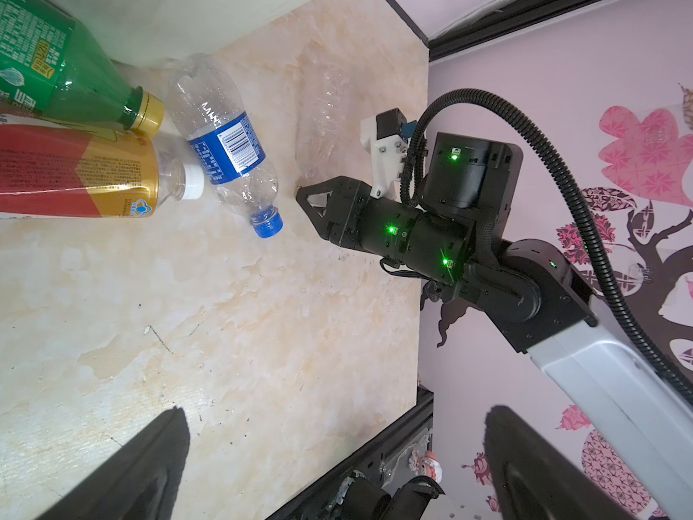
Question: If the robot's rightward approach in the camera view was meant to end in line with the blue-labelled bottle at <228, 147>, which error did it make, stopped short or overshot?
Answer: overshot

Question: The green bottle at <16, 59> would end up on which side, right or left, if the picture were turned through 360°?
Answer: left

Question: Relative to the red-labelled bottle at <61, 172>, is the camera's pointing error a rightward one?
Answer: yes

Question: Would it be wrong to say the red-labelled bottle at <61, 172> is in the left half of the picture?
Answer: no

Question: Is the sign of range_to(the blue-labelled bottle at <228, 147>) minus range_to(the green bottle at <16, 59>) positive or negative?
Answer: positive

Question: To swap the blue-labelled bottle at <228, 147> and the green bottle at <16, 59>, which way should someone at the camera slide the green bottle at <16, 59>, right or left?
Answer: right

